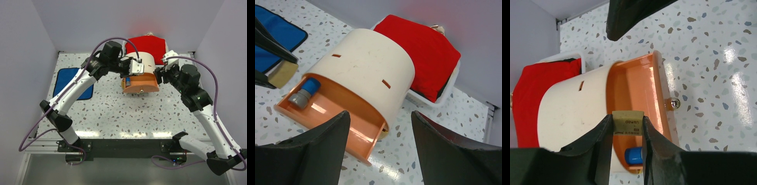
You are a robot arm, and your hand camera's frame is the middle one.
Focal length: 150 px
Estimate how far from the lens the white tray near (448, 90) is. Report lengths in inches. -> Roughly 19.7 in.
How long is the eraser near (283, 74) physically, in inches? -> around 1.1 in
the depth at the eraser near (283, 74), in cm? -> Approximately 15.1 cm.
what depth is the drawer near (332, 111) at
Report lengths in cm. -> That's 31.1 cm.
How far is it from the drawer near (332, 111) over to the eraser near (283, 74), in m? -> The distance is about 0.170 m.
